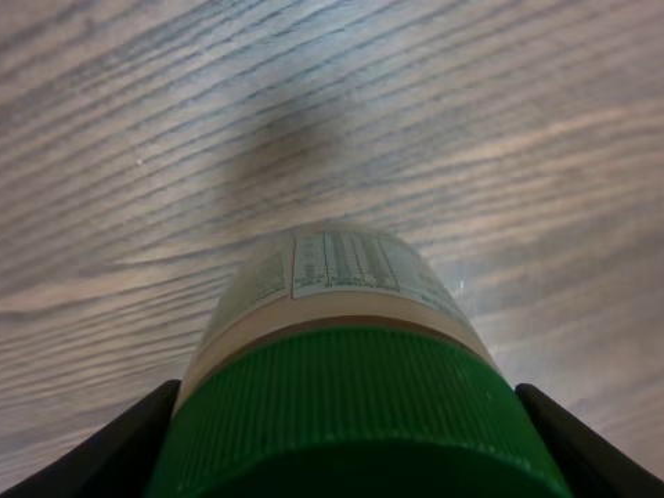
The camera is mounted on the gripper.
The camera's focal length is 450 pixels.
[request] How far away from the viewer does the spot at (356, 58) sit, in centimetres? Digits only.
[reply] 20.2
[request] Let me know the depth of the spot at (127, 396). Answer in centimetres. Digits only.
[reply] 24.2
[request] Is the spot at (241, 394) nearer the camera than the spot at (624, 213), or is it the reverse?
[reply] spot at (241, 394)
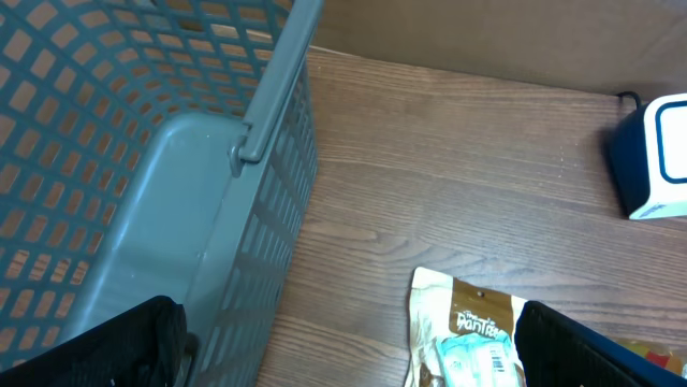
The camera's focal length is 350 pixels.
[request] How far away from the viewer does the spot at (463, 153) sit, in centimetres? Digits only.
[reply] 45.9
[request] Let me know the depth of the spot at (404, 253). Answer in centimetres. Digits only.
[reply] 42.5
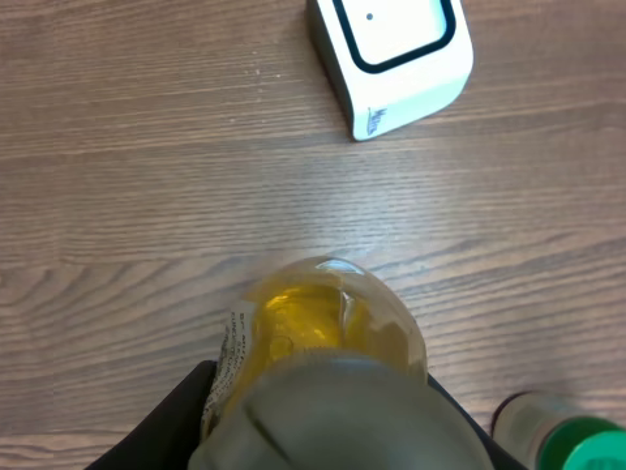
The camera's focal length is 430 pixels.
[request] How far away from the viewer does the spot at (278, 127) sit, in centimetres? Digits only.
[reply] 33.6
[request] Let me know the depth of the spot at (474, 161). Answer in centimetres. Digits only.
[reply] 33.4
